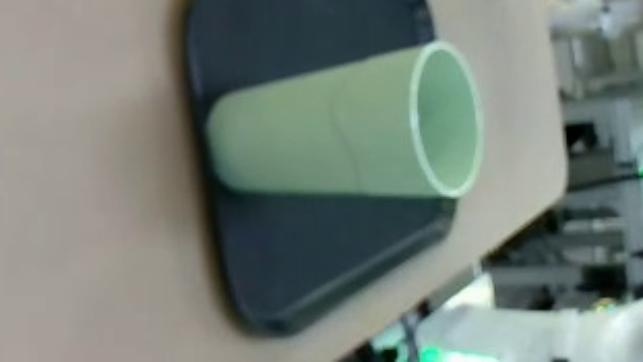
the cup at x=385, y=125 width (real) (meters): 0.073
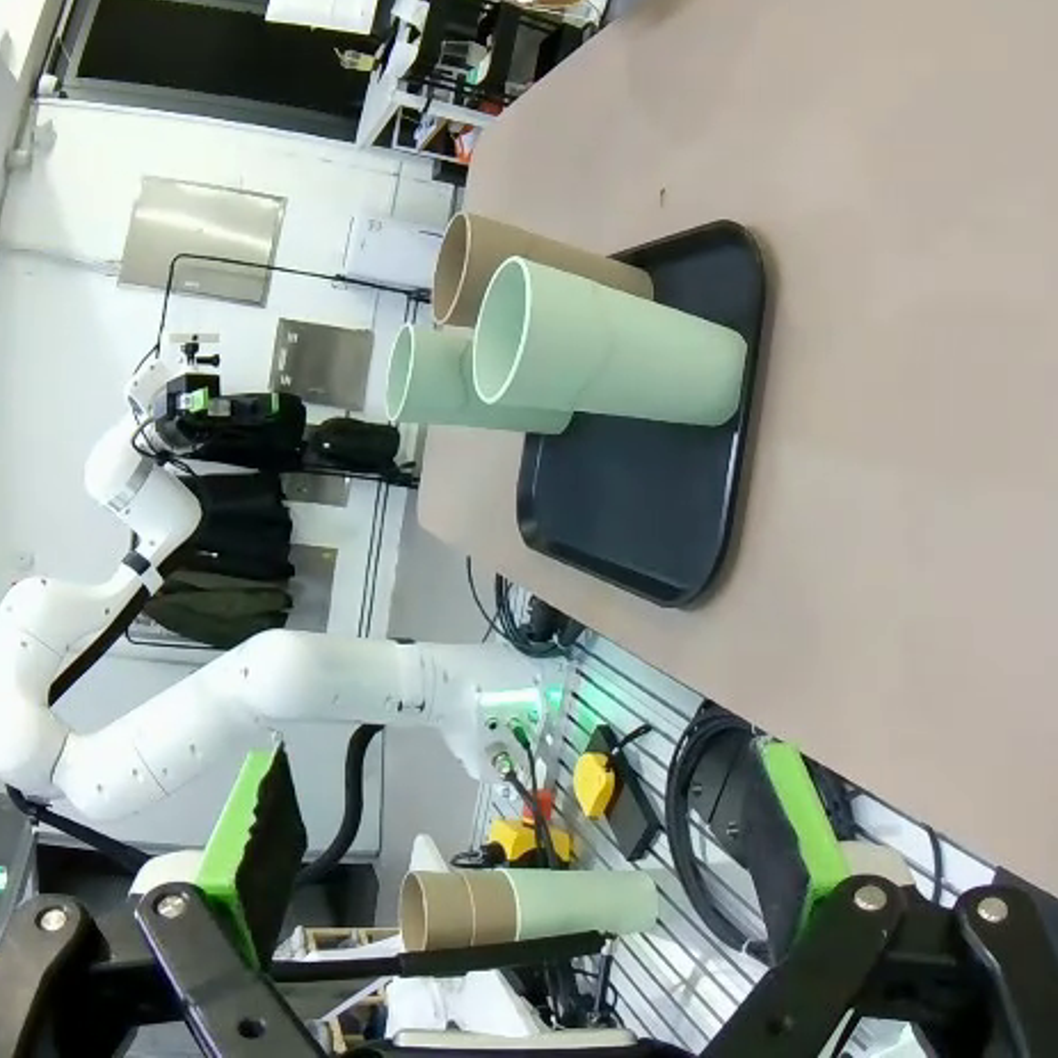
the mint cup at x=565, y=343 width (real) (meters): 0.071
